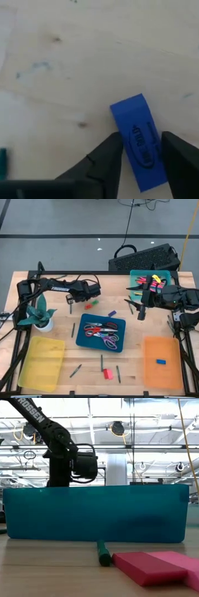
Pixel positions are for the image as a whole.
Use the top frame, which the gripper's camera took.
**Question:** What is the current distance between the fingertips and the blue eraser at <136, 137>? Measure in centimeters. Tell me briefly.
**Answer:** The blue eraser at <136, 137> lies roughly 2.1cm from the fingertips.

